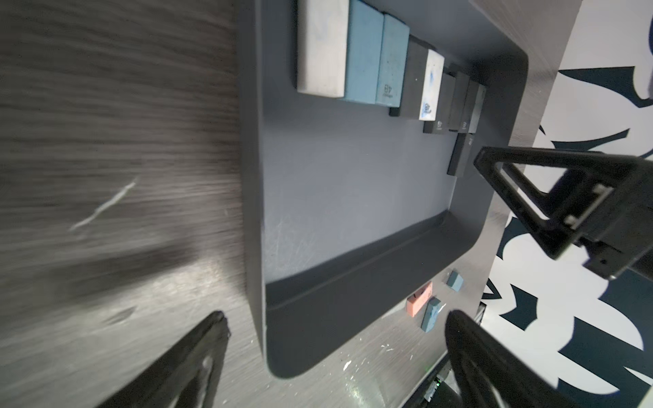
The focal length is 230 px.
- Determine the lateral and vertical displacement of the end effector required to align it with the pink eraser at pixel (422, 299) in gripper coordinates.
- Right 12.0 centimetres, then down 16.2 centimetres.
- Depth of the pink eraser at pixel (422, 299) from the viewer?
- Roughly 30.2 centimetres.
